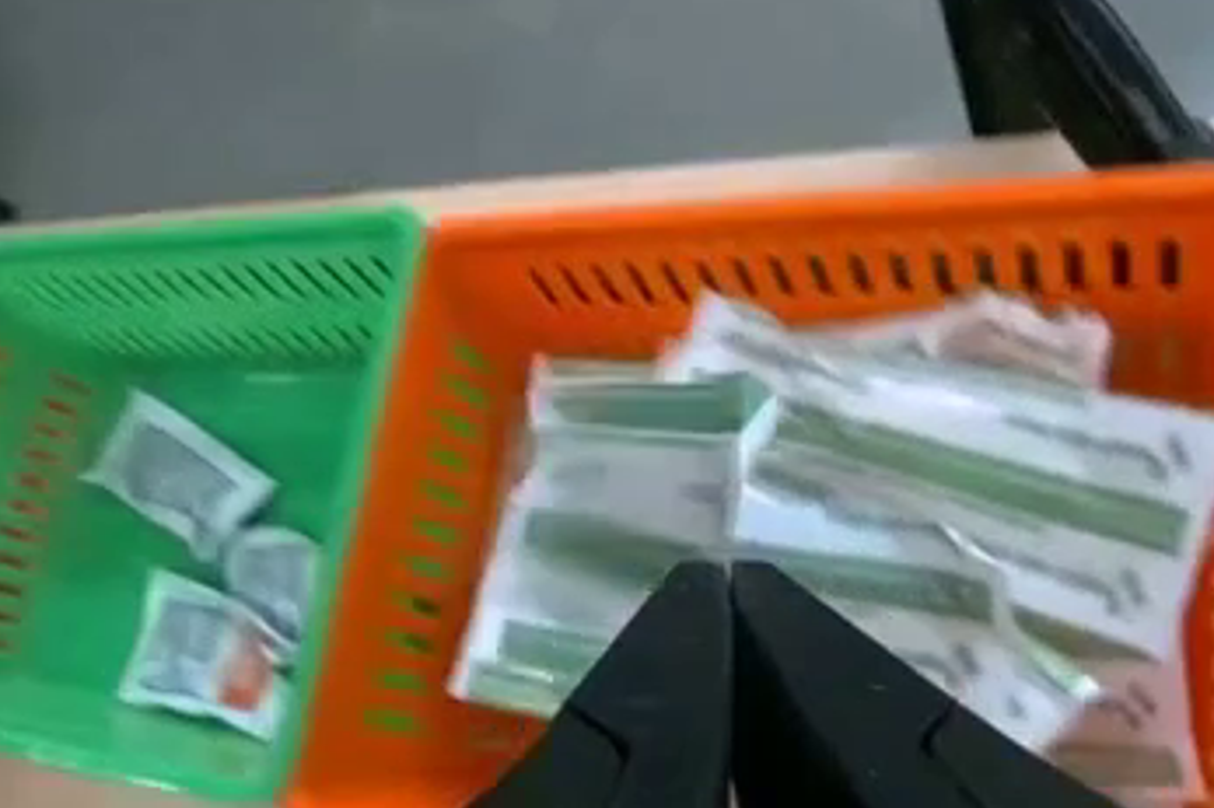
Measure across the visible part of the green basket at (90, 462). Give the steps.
Real size ≈ 11.2 cm
Opposite edges: (22, 754), (144, 233)
Apparent size = √((144 - 22)² + (754 - 233)²) = 535 px
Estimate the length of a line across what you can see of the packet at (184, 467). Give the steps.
Real size ≈ 2.5 cm
Opposite edges: (149, 519), (206, 435)
Apparent size = √((206 - 149)² + (519 - 435)²) = 102 px
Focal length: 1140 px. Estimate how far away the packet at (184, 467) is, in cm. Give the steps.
Distance = focal length · real size / apparent size = 1140 · 2.5 / 102 = 27.9 cm
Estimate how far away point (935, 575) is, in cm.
16.5
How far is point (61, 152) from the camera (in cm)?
185.8
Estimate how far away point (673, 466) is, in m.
0.194
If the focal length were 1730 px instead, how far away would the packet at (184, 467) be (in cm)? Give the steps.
Distance = focal length · real size / apparent size = 1730 · 2.5 / 102 = 42.4 cm
